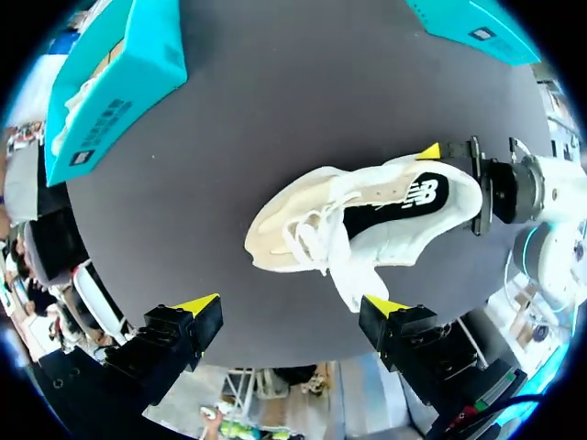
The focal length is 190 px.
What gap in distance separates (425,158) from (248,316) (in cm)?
40.2

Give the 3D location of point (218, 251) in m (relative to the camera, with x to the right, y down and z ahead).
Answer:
(-0.119, 0.044, 0.301)

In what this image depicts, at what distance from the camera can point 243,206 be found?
0.271 metres

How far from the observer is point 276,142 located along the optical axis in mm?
236

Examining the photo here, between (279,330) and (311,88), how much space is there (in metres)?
0.426

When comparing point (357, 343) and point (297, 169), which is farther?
point (357, 343)

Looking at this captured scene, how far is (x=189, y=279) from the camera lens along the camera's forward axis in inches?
12.98

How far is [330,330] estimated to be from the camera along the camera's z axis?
1.142ft

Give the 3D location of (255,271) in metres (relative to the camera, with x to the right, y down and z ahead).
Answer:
(-0.059, 0.077, 0.308)

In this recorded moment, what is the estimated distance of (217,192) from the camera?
266 millimetres

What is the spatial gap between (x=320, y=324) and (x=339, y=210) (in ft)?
0.884

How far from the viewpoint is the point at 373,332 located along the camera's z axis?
8.7 cm

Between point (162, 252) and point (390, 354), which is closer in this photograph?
point (390, 354)

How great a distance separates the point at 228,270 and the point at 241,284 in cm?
3.4

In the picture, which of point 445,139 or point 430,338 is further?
point 445,139

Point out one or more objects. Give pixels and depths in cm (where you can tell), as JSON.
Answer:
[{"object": "tongue", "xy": [353, 285]}, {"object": "insole", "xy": [417, 203], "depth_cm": 21.0}, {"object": "laces", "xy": [307, 238]}]

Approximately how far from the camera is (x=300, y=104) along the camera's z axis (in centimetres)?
21.6

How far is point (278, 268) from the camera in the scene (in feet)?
0.719
